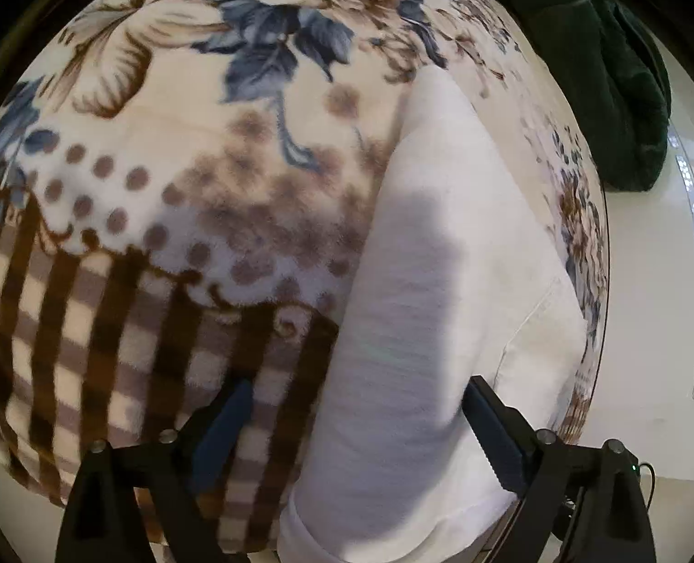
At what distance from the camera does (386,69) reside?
0.143 meters

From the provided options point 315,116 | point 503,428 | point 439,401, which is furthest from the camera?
point 315,116

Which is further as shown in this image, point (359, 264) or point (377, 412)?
point (359, 264)

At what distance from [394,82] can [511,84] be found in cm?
22.2

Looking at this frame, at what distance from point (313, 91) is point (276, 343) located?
12.4 cm

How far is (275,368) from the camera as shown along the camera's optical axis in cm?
11.0

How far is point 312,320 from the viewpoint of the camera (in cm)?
11.8

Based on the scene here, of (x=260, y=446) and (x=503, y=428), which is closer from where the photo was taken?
(x=503, y=428)

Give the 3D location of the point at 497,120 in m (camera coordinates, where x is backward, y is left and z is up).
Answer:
(-0.201, -0.137, 0.153)

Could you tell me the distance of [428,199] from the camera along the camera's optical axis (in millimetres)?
111

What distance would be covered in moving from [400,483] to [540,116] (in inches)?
17.29

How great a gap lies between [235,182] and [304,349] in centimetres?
7.6

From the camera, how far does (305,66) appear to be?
117 mm

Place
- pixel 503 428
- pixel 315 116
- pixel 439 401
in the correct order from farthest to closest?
pixel 315 116 > pixel 439 401 > pixel 503 428

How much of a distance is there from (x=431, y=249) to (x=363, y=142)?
2.67 inches

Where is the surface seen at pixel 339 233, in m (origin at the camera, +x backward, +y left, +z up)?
(-0.124, 0.003, 0.022)

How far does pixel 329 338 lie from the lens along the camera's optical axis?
12.2 centimetres

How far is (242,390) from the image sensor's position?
9.5cm

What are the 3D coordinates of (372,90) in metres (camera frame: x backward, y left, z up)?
(-0.136, -0.014, 0.113)

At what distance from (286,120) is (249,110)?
0.72 inches

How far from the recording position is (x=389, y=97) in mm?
142

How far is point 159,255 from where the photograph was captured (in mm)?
89
